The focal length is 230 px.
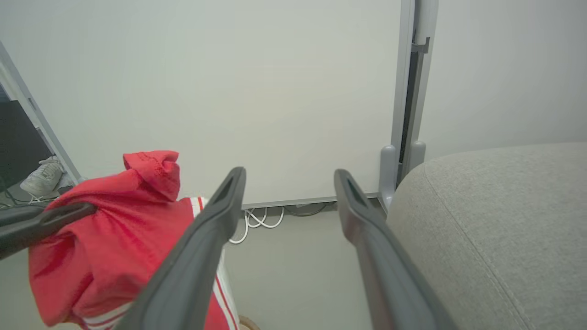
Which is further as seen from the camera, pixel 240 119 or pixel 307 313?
pixel 240 119

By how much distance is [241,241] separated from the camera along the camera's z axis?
2.280ft

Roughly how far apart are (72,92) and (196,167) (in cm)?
36.2

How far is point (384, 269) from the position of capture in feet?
0.200

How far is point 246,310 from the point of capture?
512 mm

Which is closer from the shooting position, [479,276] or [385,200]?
[479,276]

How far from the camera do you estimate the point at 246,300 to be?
53.5 cm

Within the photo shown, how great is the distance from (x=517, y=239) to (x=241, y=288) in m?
0.552

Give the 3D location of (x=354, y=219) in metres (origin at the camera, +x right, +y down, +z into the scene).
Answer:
(0.022, 0.019, 0.078)

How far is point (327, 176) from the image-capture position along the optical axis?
66.2 centimetres

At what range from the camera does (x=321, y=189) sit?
0.686 m

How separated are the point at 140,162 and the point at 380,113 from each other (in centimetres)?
53.1

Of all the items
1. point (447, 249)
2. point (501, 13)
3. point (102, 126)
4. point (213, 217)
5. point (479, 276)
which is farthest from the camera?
point (102, 126)

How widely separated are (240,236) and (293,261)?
198mm

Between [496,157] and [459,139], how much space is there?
330 mm

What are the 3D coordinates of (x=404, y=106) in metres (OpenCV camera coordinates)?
(0.279, -0.143, 0.556)

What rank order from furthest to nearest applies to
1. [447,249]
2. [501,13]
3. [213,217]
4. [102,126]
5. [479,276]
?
1. [102,126]
2. [501,13]
3. [447,249]
4. [479,276]
5. [213,217]

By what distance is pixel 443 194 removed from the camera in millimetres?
289

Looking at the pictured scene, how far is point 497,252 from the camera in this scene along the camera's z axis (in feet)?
0.660

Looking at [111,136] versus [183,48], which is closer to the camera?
[183,48]

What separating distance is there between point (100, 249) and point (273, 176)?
534 millimetres

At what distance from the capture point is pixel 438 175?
32.2cm

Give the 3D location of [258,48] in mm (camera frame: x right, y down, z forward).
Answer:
(-74, -255, 494)
